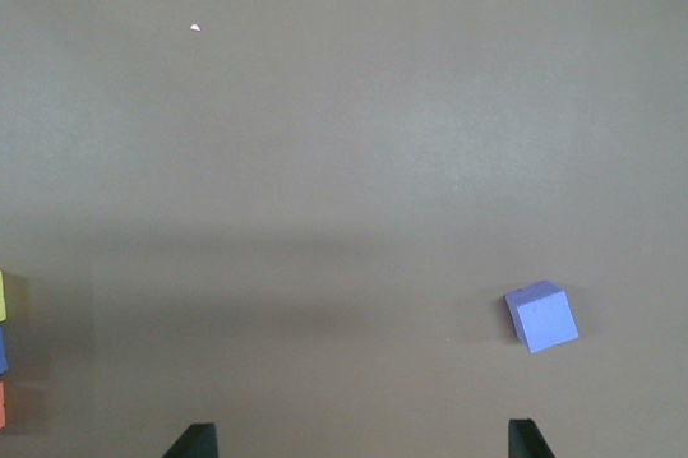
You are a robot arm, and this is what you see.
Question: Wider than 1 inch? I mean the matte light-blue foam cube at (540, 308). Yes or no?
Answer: Yes.

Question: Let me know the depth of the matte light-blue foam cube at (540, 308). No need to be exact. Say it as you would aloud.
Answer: Twenty-two inches.

